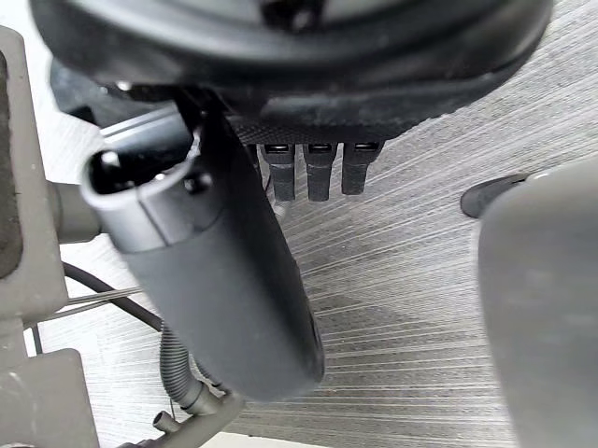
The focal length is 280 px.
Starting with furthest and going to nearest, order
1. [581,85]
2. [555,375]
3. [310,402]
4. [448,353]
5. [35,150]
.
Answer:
[310,402] > [448,353] > [581,85] > [35,150] > [555,375]

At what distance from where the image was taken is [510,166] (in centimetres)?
48.2

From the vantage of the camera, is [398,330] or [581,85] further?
[398,330]

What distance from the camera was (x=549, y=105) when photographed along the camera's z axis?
1.467 ft

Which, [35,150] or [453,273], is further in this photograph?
[453,273]

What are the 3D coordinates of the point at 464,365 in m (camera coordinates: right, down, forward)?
(0.316, 0.269, 0.549)

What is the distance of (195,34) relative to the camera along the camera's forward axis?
0.036 m

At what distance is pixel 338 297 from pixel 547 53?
0.602 metres

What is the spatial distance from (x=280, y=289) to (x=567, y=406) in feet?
0.694

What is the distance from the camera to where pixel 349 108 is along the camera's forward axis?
53 mm

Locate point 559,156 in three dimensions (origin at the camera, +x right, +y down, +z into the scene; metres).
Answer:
(0.411, -0.116, 0.446)

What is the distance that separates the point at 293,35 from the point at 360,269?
2.109 feet

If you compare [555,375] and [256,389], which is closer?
[256,389]

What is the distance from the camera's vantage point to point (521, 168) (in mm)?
474

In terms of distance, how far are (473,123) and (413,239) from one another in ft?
0.785

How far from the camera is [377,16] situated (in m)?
0.037

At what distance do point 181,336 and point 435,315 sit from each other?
1.997ft

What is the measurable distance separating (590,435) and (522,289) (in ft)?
0.311

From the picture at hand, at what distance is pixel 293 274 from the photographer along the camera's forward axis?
0.072 m

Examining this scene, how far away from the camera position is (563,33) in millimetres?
429

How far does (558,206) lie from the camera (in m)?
0.164

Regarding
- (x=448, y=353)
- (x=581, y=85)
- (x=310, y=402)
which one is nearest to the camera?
(x=581, y=85)

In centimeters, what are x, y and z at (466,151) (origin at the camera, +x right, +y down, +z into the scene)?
(30.0, -14.1, 51.6)
